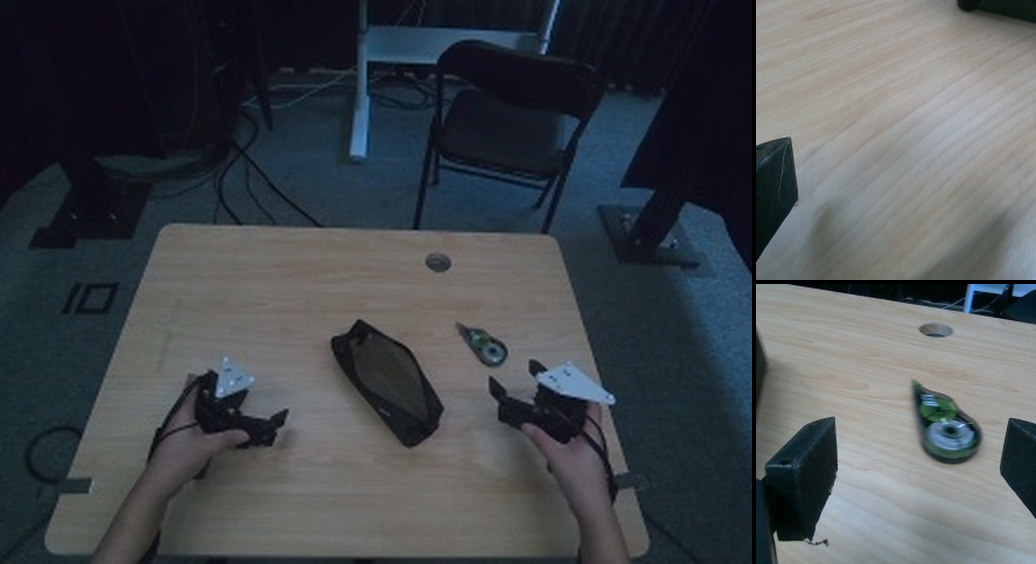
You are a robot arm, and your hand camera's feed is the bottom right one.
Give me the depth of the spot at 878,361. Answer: It's about 12.0 in away.
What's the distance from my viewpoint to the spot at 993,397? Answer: I'd say 10.1 in.
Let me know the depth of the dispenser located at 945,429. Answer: About 8.0 in.
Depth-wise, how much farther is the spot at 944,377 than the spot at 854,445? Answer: The spot at 944,377 sits 2.9 in further back.
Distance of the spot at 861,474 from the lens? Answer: It's about 7.4 in away.
